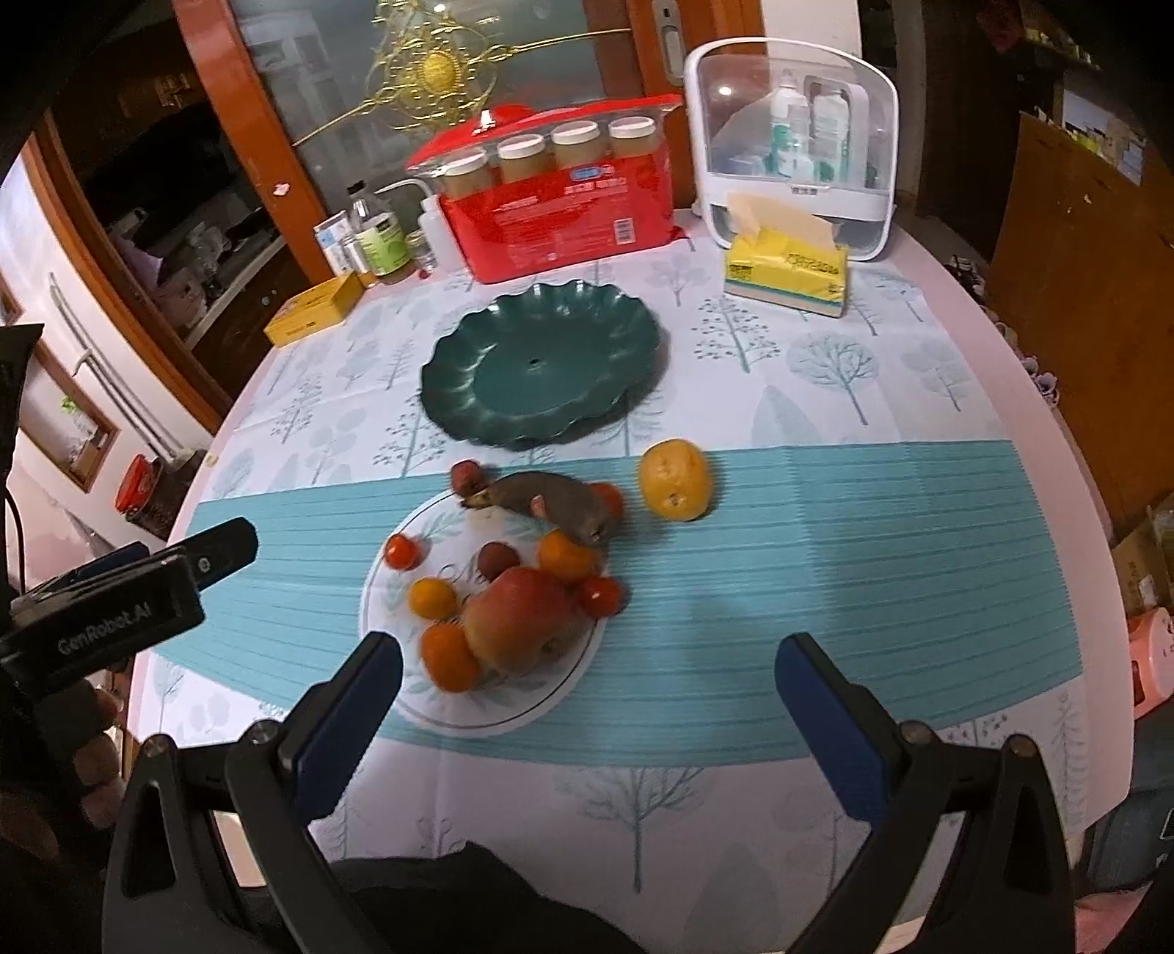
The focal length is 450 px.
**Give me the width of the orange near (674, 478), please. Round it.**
2 inches.

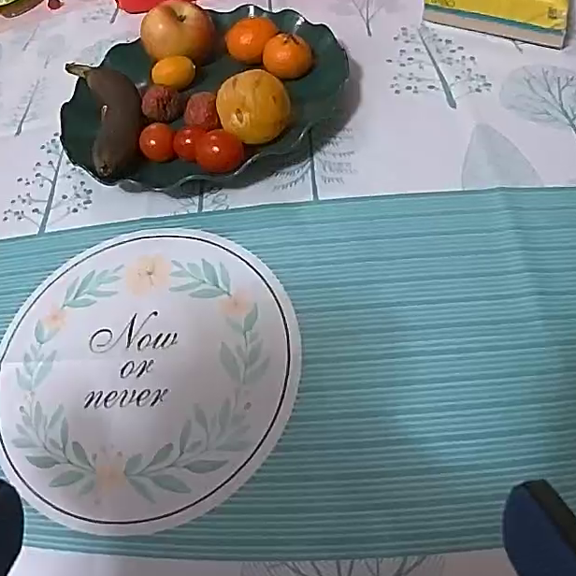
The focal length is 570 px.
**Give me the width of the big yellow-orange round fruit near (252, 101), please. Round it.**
2 inches.

